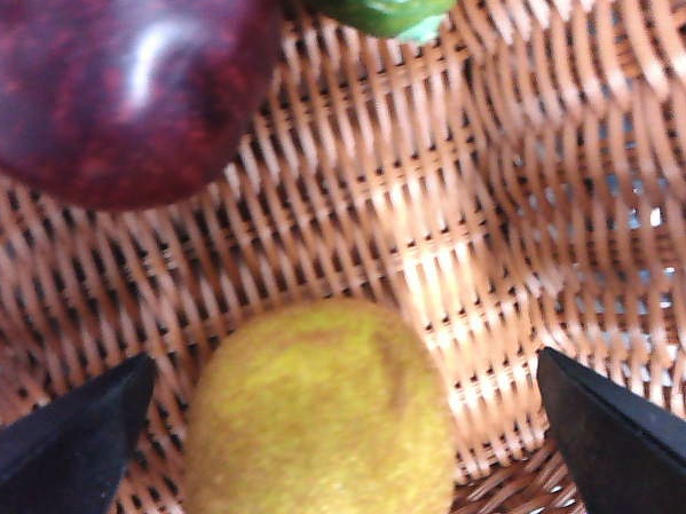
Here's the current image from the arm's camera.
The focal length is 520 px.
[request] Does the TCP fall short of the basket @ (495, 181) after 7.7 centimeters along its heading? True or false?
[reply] false
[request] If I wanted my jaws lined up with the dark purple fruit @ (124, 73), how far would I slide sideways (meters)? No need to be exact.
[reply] left: 0.03 meters
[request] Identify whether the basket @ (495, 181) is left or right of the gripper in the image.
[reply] right
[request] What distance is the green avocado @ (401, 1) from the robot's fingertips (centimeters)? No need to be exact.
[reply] 8 centimeters
